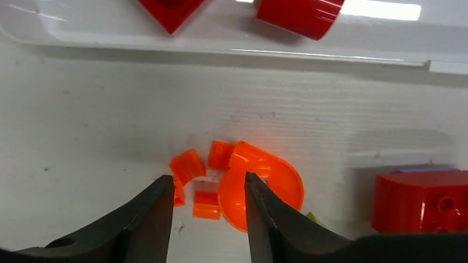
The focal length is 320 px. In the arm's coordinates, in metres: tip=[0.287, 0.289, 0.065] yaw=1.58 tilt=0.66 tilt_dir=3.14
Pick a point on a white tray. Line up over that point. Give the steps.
White tray: at (70, 0)
Spot straight below the gripper: (210, 159)
Gap right in the image ≈ -0.070 m
Gap up in the image ≈ 0.087 m
Image right, in the arm's axes = (cos(yaw), sin(yaw)) = (cos(1.58), sin(1.58)) = (-0.009, 1.000)
Image up, in the arm's axes = (-sin(yaw), cos(yaw)) = (-1.000, -0.009)
Move = gap right × image right + gap up × image up = -0.070 × (-0.009, 1.000) + 0.087 × (-1.000, -0.009) = (-0.086, -0.071) m
Target = tip + move = (0.287, 0.289) + (-0.086, -0.071) = (0.201, 0.218) m
Length of the move = √((-0.086)² + (-0.071)²) = 0.112 m
Already lined up (within 0.02 m)? 0.112 ≥ 0.02, so no
